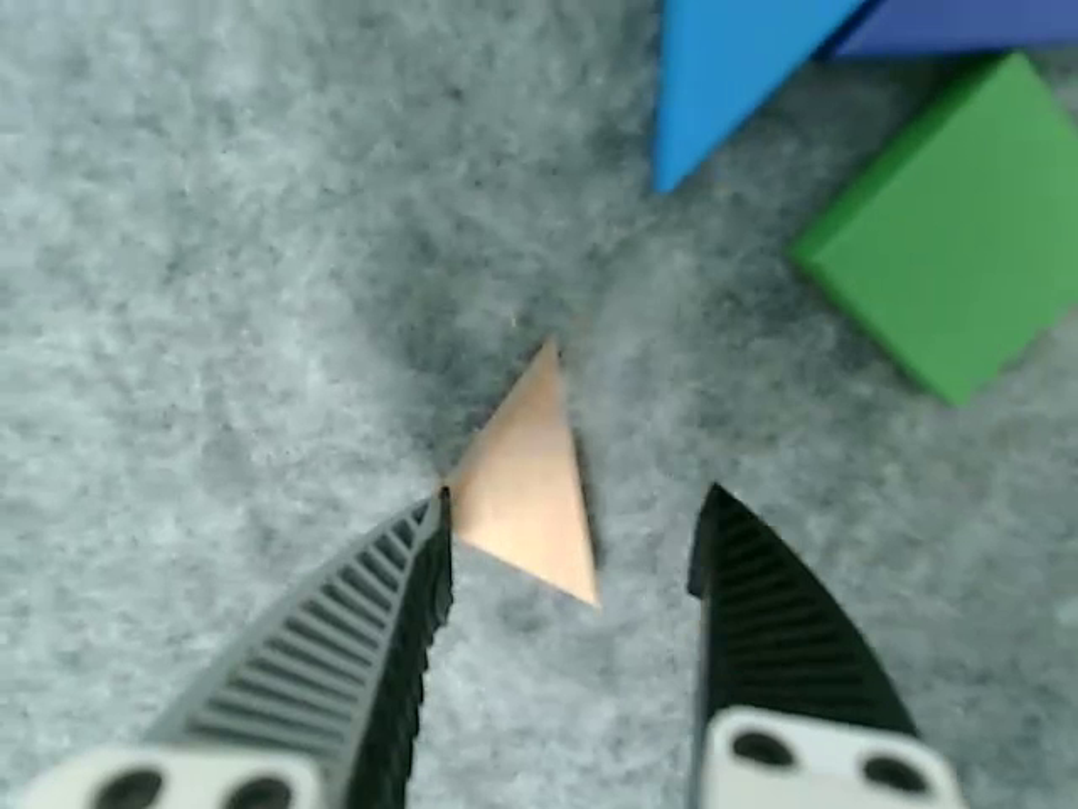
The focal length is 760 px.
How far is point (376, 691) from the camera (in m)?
0.084
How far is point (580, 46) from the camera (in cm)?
10.0
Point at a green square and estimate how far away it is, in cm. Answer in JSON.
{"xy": [952, 230], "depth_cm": 10.2}
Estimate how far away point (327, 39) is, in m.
0.098
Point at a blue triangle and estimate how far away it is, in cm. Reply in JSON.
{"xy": [741, 68], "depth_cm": 9.3}
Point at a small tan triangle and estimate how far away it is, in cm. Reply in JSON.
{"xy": [526, 482], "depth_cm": 12.5}
